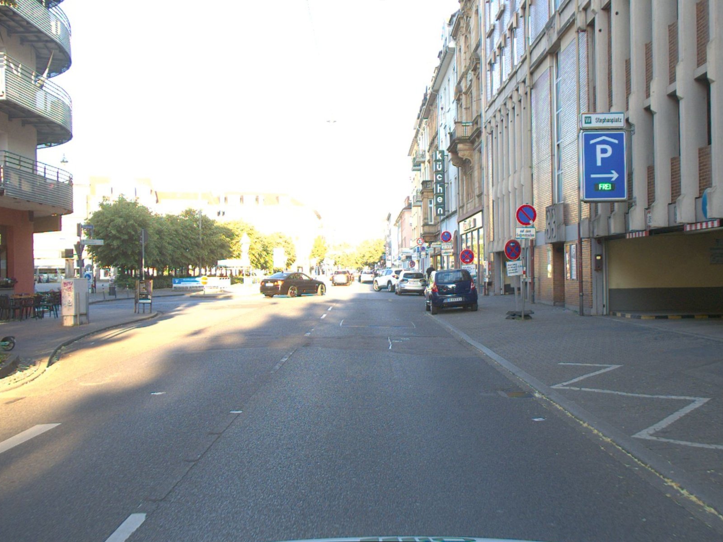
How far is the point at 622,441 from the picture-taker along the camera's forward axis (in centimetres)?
678

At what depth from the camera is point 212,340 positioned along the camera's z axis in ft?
55.5

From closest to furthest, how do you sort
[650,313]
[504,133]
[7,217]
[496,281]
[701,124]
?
[701,124], [650,313], [7,217], [504,133], [496,281]

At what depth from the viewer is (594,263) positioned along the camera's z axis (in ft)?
68.5

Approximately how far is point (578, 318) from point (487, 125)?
60.1ft

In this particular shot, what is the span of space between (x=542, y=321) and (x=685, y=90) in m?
7.38

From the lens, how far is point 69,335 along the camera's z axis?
64.1 feet

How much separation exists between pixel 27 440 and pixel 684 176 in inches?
498

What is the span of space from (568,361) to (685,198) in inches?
187

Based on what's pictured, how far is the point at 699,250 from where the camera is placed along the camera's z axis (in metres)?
21.1

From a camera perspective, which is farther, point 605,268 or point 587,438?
point 605,268

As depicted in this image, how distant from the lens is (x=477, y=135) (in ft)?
133

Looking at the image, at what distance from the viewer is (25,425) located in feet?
26.0

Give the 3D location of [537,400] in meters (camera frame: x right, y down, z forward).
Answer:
(2.21, 1.55, 9.11)

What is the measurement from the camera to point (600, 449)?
21.4 feet

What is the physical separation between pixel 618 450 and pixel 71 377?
874 centimetres

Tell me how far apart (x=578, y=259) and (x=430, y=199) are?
4435 centimetres

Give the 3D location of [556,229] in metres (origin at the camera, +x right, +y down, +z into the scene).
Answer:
(6.43, -1.31, 23.88)

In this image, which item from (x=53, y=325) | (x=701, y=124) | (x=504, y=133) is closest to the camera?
(x=701, y=124)

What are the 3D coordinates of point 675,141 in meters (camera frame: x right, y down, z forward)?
(6.80, -2.68, 15.62)

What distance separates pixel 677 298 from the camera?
21.1 meters

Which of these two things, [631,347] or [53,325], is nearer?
[631,347]
